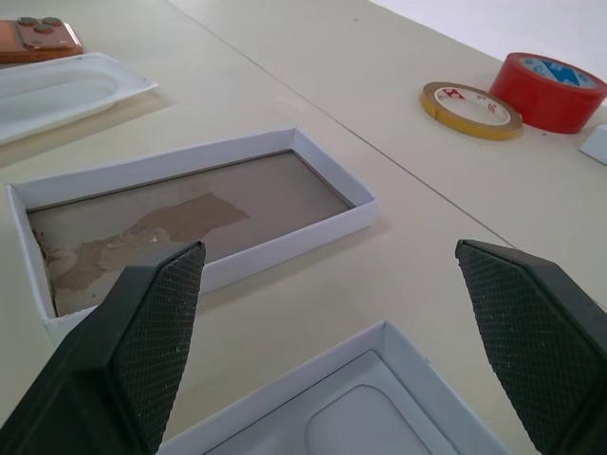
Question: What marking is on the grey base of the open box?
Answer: An irregular brown patch

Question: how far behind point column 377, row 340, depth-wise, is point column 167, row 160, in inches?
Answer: Roughly 2.6 in.

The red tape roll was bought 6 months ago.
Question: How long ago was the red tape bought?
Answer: 6 months ago

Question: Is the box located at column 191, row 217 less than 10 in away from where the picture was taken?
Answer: Yes.

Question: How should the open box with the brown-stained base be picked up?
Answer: Grip it by a side wall

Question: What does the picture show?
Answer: Two dark gripper fingers over a pale table with shallow white open boxes, a white tray, two rolls of tape and an orange device with round lenses.

